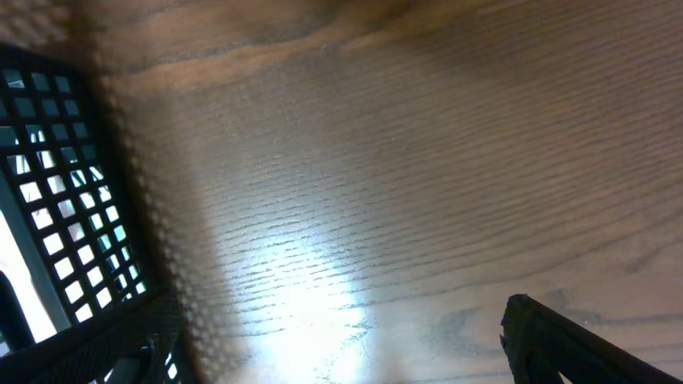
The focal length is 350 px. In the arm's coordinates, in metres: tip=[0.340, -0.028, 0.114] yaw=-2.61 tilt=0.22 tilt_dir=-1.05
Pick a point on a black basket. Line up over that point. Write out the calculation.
Black basket: pixel (65, 198)
Going straight down, the gripper lands at: (339, 205)
Offset right in the picture ≈ -0.130 m
Offset up in the picture ≈ 0.015 m
Picture right, in the arm's axes = (cos(yaw), sin(yaw)) = (cos(-2.61), sin(-2.61)) = (-0.862, -0.507)
Picture up, in the arm's axes = (-sin(yaw), cos(yaw)) = (0.507, -0.862)
Move = offset right * picture right + offset up * picture up = -0.130 * (-0.862, -0.507) + 0.015 * (0.507, -0.862) = (0.120, 0.053) m
Goal = tip + move = (0.340, -0.028) + (0.120, 0.053) = (0.460, 0.025) m
Length of the move = sqrt(0.120^2 + 0.053^2) = 0.131 m
Lined up before moving (within 0.02 m)? 0.131 >= 0.02, so no
